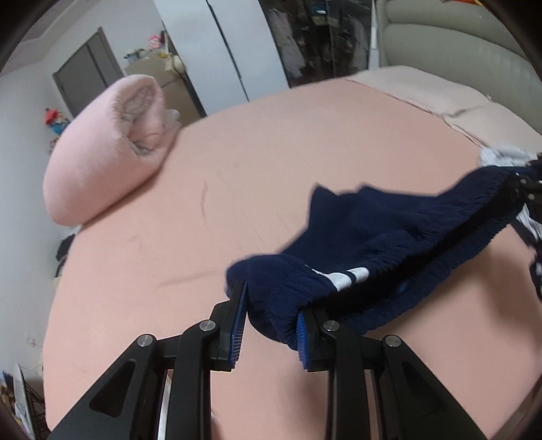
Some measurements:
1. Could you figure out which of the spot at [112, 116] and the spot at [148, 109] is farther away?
the spot at [148, 109]
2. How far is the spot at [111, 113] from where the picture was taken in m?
0.498 metres
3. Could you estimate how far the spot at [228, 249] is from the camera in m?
0.380 metres
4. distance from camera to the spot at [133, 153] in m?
0.599 metres
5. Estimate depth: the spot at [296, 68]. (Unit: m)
1.452 metres
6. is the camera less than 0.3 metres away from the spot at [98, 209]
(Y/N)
N
